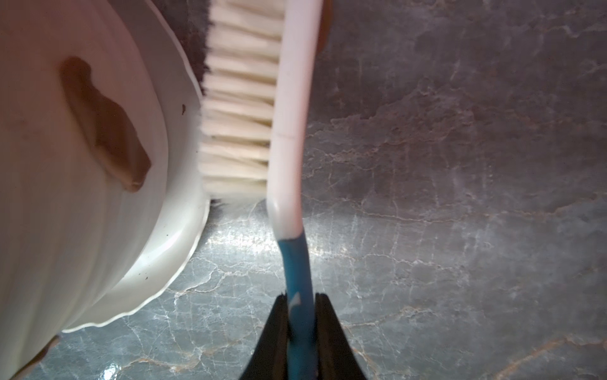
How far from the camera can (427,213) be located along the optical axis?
157 mm

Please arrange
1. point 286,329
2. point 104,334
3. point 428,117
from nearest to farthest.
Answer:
point 286,329 < point 428,117 < point 104,334

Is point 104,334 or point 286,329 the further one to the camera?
point 104,334

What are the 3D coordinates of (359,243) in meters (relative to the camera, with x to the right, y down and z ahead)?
(0.045, 0.040, 0.160)

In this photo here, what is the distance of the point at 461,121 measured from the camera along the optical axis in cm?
14.5

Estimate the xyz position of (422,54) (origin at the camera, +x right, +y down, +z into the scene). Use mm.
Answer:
(79, -79, 137)

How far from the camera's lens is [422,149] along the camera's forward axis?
148 millimetres

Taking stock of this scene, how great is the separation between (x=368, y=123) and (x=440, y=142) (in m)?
0.053

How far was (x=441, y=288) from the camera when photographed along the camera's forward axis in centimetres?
17.0

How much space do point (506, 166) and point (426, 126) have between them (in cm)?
6.7

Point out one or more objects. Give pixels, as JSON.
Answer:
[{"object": "bristles", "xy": [236, 131]}, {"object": "brush", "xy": [289, 115]}]

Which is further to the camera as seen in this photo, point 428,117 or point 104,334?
point 104,334

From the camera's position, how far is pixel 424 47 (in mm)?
136

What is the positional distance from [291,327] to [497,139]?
17.8 cm

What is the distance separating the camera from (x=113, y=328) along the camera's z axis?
0.167 meters

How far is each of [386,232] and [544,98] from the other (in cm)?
13.5

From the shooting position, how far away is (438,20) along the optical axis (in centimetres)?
13.3

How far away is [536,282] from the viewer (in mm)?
171
